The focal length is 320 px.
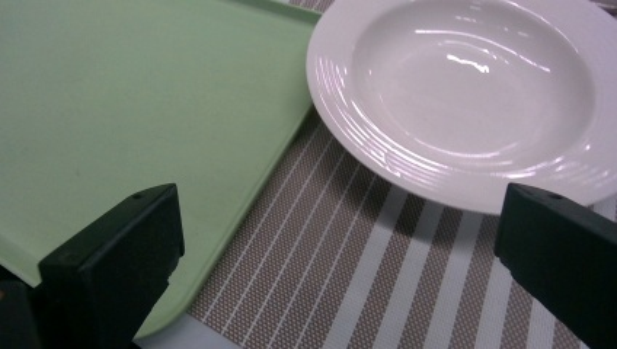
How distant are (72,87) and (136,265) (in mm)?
260

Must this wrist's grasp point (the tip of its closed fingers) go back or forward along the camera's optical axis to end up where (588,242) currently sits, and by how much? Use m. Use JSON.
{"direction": "back", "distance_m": 0.049}

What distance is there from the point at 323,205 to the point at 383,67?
0.117m

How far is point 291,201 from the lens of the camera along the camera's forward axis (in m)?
0.202

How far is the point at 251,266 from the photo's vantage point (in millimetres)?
184

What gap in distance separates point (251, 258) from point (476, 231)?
0.444 ft

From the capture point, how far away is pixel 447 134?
212 millimetres

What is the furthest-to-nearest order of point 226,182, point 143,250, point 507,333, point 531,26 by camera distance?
1. point 531,26
2. point 226,182
3. point 507,333
4. point 143,250

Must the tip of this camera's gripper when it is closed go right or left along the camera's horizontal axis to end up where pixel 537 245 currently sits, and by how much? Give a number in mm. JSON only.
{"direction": "right", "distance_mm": 46}

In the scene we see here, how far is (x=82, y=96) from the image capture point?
25.1cm

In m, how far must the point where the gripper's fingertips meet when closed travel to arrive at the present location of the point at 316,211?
0.088

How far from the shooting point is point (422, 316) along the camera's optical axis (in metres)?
0.168

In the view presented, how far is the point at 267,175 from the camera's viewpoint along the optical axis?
0.202m

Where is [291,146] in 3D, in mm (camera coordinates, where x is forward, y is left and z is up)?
(222, 11, 20)

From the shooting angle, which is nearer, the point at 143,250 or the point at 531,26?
the point at 143,250

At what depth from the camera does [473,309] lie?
0.169 m

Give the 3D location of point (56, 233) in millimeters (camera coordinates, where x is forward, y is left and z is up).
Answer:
(198, 159, -37)

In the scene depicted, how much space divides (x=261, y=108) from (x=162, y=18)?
149 millimetres

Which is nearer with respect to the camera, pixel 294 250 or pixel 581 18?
pixel 294 250

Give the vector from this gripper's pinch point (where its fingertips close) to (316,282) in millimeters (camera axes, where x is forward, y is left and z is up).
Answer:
(66, 4, -55)

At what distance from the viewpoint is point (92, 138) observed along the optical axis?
0.760 feet

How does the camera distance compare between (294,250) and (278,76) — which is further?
(278,76)

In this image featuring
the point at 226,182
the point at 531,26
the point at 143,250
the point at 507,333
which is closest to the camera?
the point at 143,250

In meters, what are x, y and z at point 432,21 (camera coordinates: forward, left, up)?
(0.249, -0.099, 0.121)

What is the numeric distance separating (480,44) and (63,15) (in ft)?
1.233

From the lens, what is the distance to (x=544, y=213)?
7.4 centimetres

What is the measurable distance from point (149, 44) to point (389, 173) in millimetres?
240
